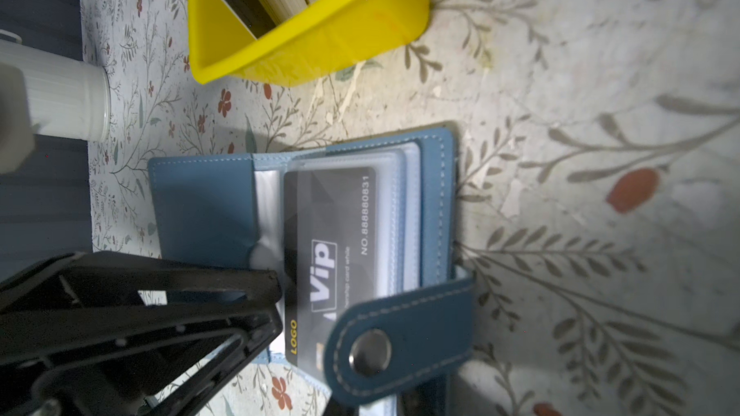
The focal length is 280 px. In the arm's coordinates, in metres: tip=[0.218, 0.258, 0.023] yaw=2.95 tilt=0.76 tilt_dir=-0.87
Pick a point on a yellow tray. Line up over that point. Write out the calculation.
Yellow tray: at (363, 19)
Where the gripper would land: (404, 362)
Error right in the image ≈ 0.005 m, ignoring height (the point only appears left of the landing spot because of the viewpoint)
Error up in the image ≈ 0.104 m
Image right, in the arm's axes = (cos(yaw), sin(yaw)) = (cos(2.95), sin(2.95)) = (-0.982, 0.190)
Image up, in the arm's axes = (-sin(yaw), cos(yaw)) = (-0.190, -0.982)
Move = error right × image right + error up × image up = 0.005 × (-0.982, 0.190) + 0.104 × (-0.190, -0.982) = (-0.025, -0.101) m
Target = tip + move = (0.218, 0.258) + (-0.025, -0.101) = (0.193, 0.157) m
Length of the move = √((-0.025)² + (-0.101)²) = 0.104 m
Lined up before the move (within 0.02 m)? 0.104 ≥ 0.02, so no
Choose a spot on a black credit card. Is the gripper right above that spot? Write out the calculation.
Black credit card: at (328, 197)
Where the gripper would land: (404, 362)
Error right in the image ≈ -0.019 m
Error up in the image ≈ 0.060 m
Image right, in the arm's axes = (cos(yaw), sin(yaw)) = (cos(2.95), sin(2.95)) = (-0.982, 0.190)
Image up, in the arm's axes = (-sin(yaw), cos(yaw)) = (-0.190, -0.982)
Move = error right × image right + error up × image up = -0.019 × (-0.982, 0.190) + 0.060 × (-0.190, -0.982) = (0.007, -0.063) m
Target = tip + move = (0.218, 0.258) + (0.007, -0.063) = (0.225, 0.195) m
Length of the move = √(0.007² + (-0.063)²) = 0.063 m
Lined up (within 0.02 m)? 0.063 ≥ 0.02, so no
